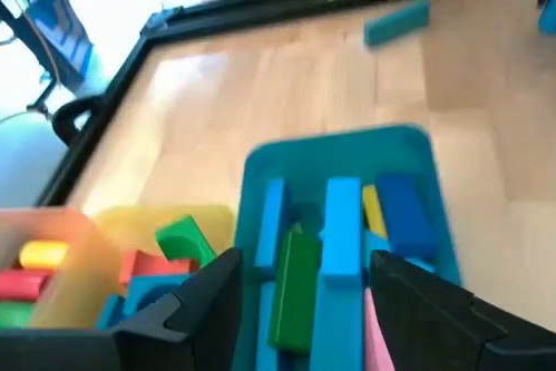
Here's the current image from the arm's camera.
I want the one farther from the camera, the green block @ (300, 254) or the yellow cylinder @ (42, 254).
The yellow cylinder sits farther back.
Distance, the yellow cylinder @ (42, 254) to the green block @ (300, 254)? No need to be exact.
0.24 meters
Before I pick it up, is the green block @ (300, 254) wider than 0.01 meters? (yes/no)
Yes
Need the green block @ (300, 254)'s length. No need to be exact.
0.08 meters.
